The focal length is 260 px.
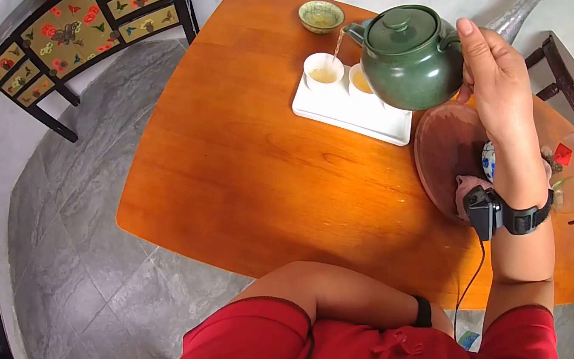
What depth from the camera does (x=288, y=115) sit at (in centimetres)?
42.2

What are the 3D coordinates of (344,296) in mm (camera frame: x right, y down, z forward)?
(65, 141, 286)

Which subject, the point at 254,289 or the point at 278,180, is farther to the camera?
the point at 278,180

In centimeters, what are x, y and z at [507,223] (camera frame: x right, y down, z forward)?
(23.6, 5.0, 20.6)

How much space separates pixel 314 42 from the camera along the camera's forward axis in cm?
47.0

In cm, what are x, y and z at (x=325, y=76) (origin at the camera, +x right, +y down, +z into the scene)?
(5.6, -16.2, 38.7)

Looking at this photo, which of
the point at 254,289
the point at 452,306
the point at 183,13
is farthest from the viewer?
the point at 183,13

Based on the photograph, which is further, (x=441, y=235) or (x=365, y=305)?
(x=441, y=235)

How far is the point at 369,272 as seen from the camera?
14.59 inches

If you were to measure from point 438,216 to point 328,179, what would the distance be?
0.680 ft

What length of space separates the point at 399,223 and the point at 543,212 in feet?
0.783

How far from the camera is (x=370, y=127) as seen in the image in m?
0.419

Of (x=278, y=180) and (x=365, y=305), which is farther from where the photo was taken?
(x=278, y=180)

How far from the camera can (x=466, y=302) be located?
1.154ft

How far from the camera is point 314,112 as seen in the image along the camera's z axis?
0.418 meters

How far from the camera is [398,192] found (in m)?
0.403

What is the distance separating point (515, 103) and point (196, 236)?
1.339 feet

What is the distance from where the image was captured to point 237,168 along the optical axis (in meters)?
0.397

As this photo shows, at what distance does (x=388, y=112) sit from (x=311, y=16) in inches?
10.22

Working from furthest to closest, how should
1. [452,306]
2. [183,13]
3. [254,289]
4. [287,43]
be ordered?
[183,13] > [287,43] > [452,306] > [254,289]

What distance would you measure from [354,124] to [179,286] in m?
1.012

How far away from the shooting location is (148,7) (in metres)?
0.671

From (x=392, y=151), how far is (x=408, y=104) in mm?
188
